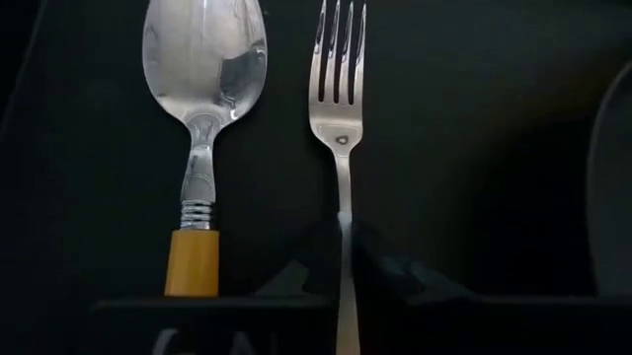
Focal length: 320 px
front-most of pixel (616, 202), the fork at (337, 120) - The fork at (337, 120)
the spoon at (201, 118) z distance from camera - 111 millimetres
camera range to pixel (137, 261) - 99 millimetres
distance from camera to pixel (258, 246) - 107 millimetres
